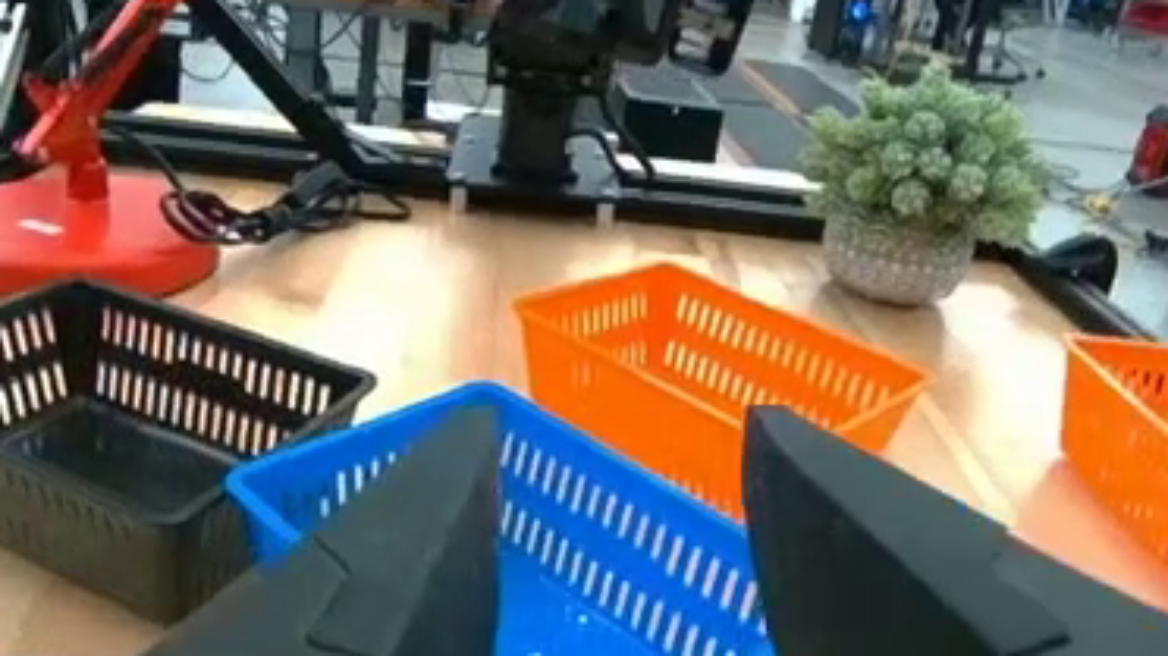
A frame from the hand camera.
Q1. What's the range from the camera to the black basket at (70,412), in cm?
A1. approx. 44.3 cm

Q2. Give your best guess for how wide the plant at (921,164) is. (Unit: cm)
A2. approx. 14.1 cm

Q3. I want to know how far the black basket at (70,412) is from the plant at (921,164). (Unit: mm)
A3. approx. 481 mm

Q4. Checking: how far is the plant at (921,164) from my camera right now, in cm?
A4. approx. 60.9 cm

